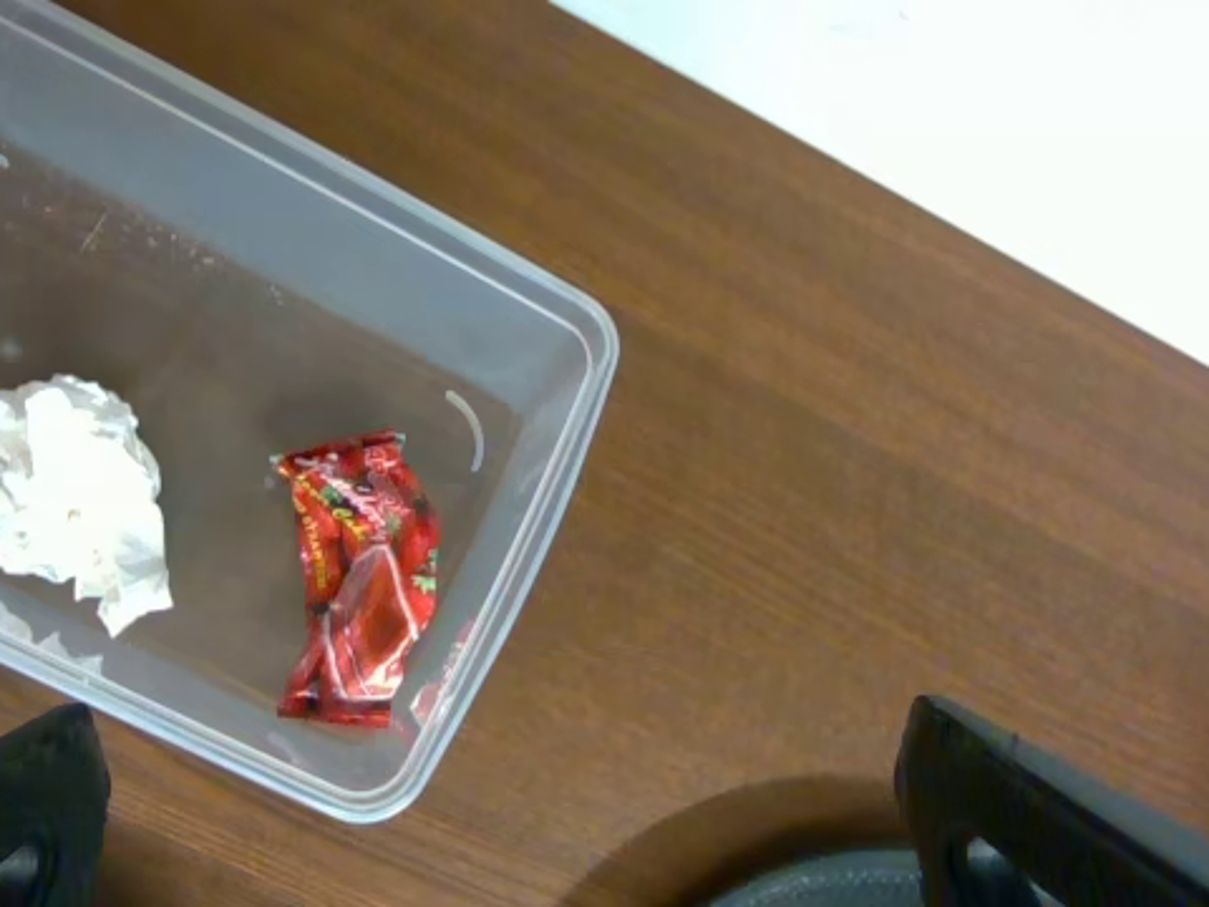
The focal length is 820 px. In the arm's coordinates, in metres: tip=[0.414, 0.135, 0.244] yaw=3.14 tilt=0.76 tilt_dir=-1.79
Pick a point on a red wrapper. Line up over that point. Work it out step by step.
Red wrapper: at (368, 525)
Spot straight below the gripper: (389, 706)
Offset right in the image ≈ -0.011 m
Offset up in the image ≈ 0.068 m
Image right, in the arm's axes = (cos(yaw), sin(yaw)) = (cos(3.14), sin(3.14)) = (-1.000, 0.002)
Image up, in the arm's axes = (-sin(yaw), cos(yaw)) = (-0.002, -1.000)
Move = offset right * image right + offset up * image up = -0.011 * (-1.000, 0.002) + 0.068 * (-0.002, -1.000) = (0.011, -0.068) m
Target = tip + move = (0.414, 0.135) + (0.011, -0.068) = (0.425, 0.067) m
Distance to move = sqrt(0.011^2 + (-0.068)^2) = 0.069 m
Lined up before moving (within 0.02 m)? 0.069 >= 0.02, so no
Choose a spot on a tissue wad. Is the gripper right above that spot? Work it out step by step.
Tissue wad: at (49, 467)
Spot straight below the gripper: (389, 706)
Offset right in the image ≈ -0.122 m
Offset up in the image ≈ 0.079 m
Image right, in the arm's axes = (cos(yaw), sin(yaw)) = (cos(3.14), sin(3.14)) = (-1.000, 0.002)
Image up, in the arm's axes = (-sin(yaw), cos(yaw)) = (-0.002, -1.000)
Move = offset right * image right + offset up * image up = -0.122 * (-1.000, 0.002) + 0.079 * (-0.002, -1.000) = (0.122, -0.079) m
Target = tip + move = (0.414, 0.135) + (0.122, -0.079) = (0.536, 0.056) m
Distance to move = sqrt(0.122^2 + (-0.079)^2) = 0.145 m
Lined up (within 0.02 m)? 0.145 >= 0.02, so no
